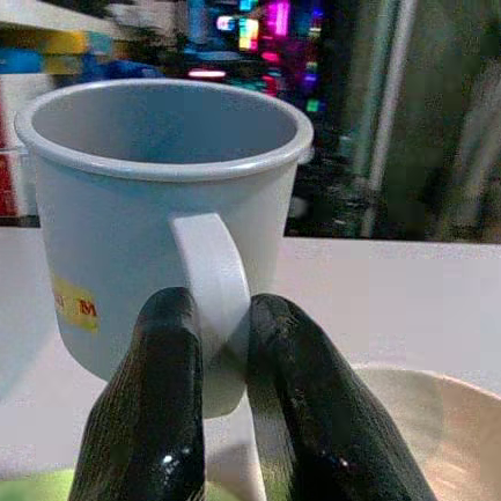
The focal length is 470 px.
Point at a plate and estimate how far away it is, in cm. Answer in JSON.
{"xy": [483, 451], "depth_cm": 23.7}
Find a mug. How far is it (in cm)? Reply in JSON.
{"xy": [164, 176], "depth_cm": 10.0}
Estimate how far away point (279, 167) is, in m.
0.115
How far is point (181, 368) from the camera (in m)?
0.069
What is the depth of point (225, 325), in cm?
9.2
